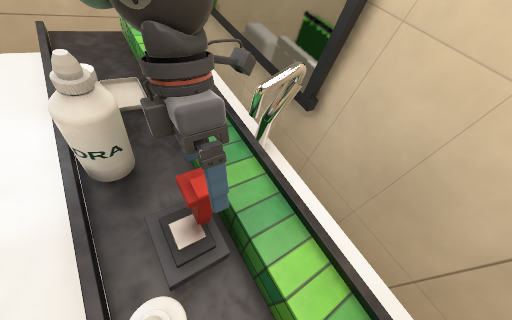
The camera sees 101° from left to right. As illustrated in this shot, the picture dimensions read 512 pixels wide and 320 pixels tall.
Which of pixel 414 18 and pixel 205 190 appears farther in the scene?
pixel 414 18

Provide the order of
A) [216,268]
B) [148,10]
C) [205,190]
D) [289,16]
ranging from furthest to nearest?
[289,16]
[216,268]
[205,190]
[148,10]

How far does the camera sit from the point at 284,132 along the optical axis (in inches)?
43.57

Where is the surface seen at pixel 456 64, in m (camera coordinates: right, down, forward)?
(0.478, -0.228, 0.510)

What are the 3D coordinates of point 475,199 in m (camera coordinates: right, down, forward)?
(0.569, 0.102, 0.554)

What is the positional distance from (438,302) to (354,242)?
30.7cm

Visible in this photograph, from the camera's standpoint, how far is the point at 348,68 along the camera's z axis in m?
0.73

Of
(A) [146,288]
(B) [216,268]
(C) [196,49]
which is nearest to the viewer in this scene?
(C) [196,49]

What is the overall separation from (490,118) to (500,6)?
0.745 feet

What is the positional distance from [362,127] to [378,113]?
0.07 m

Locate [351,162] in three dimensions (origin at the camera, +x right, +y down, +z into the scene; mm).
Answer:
(370, 10, 829)

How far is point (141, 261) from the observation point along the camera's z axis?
0.38 metres

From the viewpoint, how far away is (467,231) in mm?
589

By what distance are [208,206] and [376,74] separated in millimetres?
647

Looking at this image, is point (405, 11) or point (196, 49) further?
point (405, 11)

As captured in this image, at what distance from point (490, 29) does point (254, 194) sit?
23.86 inches

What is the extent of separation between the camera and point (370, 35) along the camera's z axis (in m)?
0.64

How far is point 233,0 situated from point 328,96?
0.70m

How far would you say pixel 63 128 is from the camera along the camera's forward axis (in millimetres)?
330

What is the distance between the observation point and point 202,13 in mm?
175

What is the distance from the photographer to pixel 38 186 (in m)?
0.48

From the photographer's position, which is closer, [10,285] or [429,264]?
[10,285]

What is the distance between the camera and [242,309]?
1.203ft
